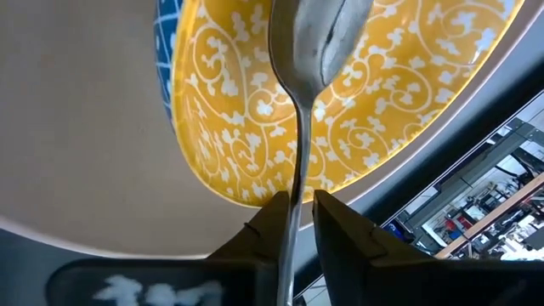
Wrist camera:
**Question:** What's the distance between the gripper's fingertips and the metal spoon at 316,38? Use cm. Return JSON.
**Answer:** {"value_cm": 6.0}

